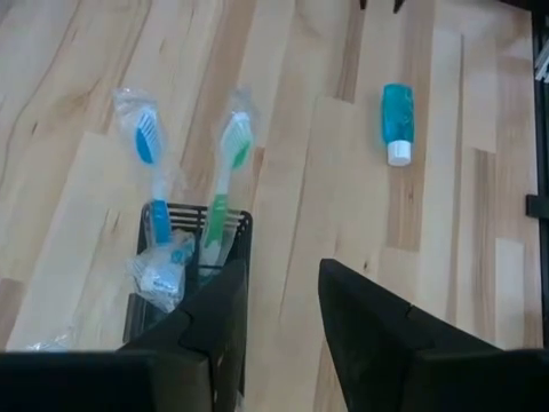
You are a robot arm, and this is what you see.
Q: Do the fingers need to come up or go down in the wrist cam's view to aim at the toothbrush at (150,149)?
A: up
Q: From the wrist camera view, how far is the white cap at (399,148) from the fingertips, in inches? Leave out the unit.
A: 12.7
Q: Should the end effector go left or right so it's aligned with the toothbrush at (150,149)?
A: left
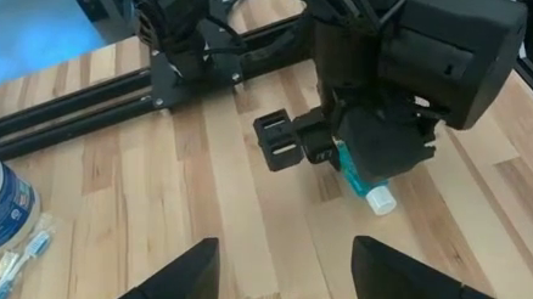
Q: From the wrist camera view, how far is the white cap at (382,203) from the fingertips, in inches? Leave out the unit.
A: 11.5
